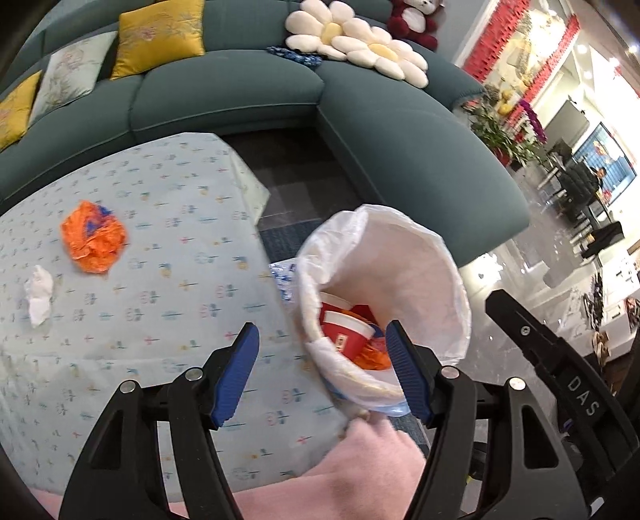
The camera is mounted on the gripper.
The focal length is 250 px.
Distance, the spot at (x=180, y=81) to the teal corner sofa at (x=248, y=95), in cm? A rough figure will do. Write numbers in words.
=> twenty-six centimetres
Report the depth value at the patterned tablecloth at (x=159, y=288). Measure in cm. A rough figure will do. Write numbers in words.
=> twenty-four centimetres
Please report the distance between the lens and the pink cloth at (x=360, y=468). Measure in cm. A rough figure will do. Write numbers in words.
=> sixteen centimetres
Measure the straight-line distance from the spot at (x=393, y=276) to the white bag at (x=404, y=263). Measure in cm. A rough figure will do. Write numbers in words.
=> four centimetres
